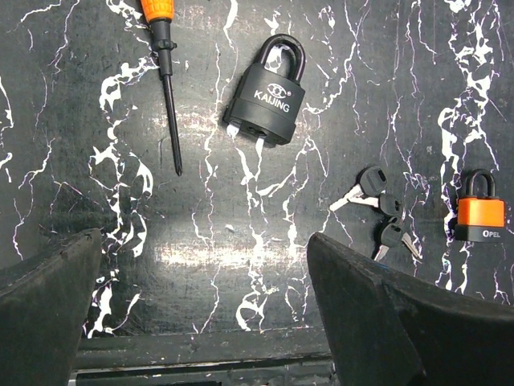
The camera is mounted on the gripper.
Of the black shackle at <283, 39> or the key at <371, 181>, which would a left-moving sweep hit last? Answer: the black shackle
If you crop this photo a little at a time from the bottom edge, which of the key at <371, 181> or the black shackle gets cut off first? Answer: the key
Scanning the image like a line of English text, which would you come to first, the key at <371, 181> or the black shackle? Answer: the black shackle
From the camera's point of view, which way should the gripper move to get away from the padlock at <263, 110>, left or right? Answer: left
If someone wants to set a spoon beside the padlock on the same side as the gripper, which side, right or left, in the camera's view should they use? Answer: left
